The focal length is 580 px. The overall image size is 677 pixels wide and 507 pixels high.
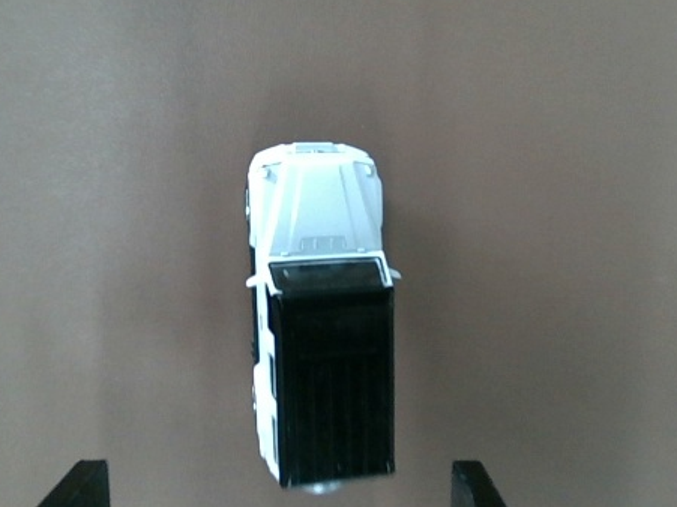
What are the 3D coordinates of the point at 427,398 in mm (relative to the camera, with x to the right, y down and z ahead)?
(40, 66, 266)

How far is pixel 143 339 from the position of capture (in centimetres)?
23.3

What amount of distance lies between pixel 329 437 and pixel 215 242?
0.089 m

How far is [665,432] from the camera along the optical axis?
29.9 cm

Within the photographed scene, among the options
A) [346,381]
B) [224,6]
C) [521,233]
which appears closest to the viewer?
[346,381]

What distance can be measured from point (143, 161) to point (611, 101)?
0.208 m

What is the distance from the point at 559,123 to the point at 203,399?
0.647 feet

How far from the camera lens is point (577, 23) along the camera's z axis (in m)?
0.259

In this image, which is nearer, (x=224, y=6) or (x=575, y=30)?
(x=224, y=6)

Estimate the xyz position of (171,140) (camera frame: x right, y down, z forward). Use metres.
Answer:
(-0.065, -0.044, 0.225)

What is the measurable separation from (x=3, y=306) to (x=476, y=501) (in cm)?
18.6

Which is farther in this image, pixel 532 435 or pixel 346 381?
pixel 532 435

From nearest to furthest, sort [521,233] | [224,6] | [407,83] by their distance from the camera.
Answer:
[224,6] → [407,83] → [521,233]

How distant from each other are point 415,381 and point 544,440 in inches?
2.95

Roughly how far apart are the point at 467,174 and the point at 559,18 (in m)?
0.080

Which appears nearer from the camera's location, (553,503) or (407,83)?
(407,83)

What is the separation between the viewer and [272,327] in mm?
200

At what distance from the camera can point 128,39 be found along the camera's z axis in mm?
217

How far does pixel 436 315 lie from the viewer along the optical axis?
26.2 centimetres

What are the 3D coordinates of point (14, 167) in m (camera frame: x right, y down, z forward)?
(-0.122, -0.032, 0.213)

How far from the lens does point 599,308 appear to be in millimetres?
280

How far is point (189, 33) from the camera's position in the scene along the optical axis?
0.728 feet

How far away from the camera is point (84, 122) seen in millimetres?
217
